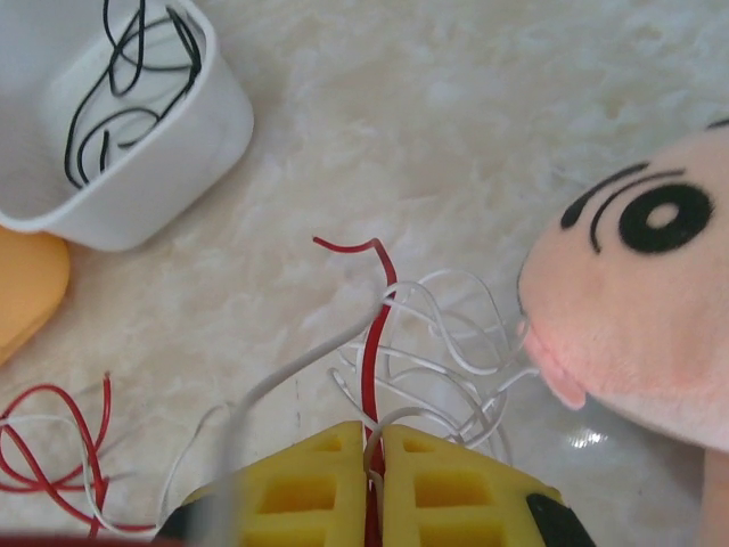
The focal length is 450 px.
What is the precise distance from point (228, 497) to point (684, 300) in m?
0.111

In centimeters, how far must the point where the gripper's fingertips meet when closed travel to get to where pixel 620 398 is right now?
8.1

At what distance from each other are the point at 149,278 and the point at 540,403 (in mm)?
236

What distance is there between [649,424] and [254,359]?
0.590ft

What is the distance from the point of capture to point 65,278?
0.288 metres

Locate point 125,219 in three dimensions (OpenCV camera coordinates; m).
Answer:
(-0.138, -0.034, 0.258)

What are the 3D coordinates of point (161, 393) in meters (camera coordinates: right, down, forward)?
(-0.115, 0.065, 0.251)

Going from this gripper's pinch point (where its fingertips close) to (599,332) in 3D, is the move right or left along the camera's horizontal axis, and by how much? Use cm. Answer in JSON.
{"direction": "right", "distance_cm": 6.5}

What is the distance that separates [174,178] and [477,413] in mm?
205

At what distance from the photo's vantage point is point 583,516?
0.172 meters

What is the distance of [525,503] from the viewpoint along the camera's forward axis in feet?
0.202

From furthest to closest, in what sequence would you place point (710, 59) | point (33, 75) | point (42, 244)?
point (33, 75) > point (42, 244) > point (710, 59)

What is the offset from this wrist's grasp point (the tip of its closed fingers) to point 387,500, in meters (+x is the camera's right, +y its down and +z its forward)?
(0.003, -0.004, -0.031)

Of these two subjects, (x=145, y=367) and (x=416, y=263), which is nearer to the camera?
(x=416, y=263)

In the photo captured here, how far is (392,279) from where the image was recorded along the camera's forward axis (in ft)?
0.753

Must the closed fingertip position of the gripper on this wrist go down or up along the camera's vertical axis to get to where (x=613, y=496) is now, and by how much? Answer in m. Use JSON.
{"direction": "down", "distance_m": 0.049}

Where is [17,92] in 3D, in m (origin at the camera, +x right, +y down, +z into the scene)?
(-0.282, -0.150, 0.360)

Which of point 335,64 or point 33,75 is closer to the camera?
point 335,64

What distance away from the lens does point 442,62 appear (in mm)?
268

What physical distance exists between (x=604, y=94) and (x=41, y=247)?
1.091 feet

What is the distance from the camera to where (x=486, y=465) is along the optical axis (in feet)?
0.239

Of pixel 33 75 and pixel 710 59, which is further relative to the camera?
pixel 33 75

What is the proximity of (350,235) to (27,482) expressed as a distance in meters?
0.235

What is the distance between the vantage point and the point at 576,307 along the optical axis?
0.420 feet

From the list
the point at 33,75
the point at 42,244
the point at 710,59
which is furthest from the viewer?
the point at 33,75

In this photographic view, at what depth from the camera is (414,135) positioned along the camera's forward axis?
0.257 metres

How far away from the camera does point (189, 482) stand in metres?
0.228
